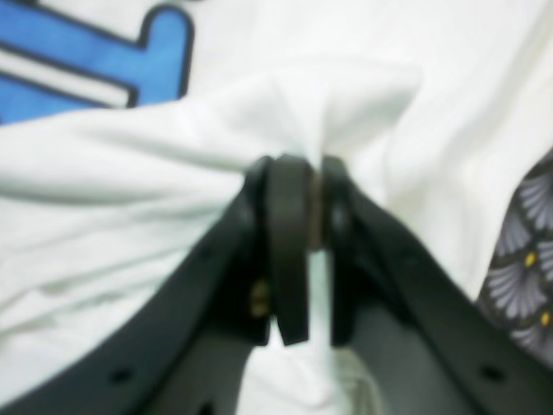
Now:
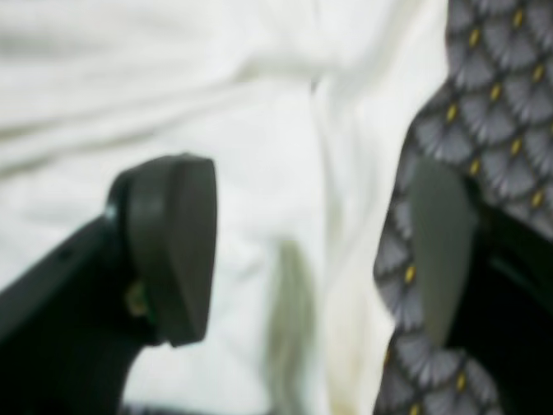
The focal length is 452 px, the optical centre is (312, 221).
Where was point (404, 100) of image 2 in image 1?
[512, 155]
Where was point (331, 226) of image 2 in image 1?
hidden
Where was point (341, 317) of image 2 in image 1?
hidden
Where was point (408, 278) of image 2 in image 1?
hidden
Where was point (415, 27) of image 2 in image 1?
[532, 73]
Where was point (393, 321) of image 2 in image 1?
hidden
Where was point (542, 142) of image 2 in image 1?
out of view
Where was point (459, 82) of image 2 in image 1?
out of view
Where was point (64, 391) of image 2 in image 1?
on the gripper
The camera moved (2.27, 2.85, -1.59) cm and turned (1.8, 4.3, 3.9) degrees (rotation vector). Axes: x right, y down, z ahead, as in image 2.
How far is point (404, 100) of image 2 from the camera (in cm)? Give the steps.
Match in image 1: (512, 155)
Lens distortion: small
Corrected for the turn = (512, 155) rotated by (-1.8, -4.3, -3.9) degrees = (468, 159)
Parallax in x = 468 - 404 = 64 px
Pixels from centre = 468 - 312 = 156 px
Depth = (focal length * move right - pixels from centre * move ahead) / parallax = (452 * 2.27 - 156 * (-1.59)) / 64 = (1026.04 - (-248.04)) / 64 = 1274.08 / 64 = 19.9 cm
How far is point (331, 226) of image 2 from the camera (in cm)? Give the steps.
Match in image 1: hidden, so can't triangulate
Depth by eye ~ 18.9 cm
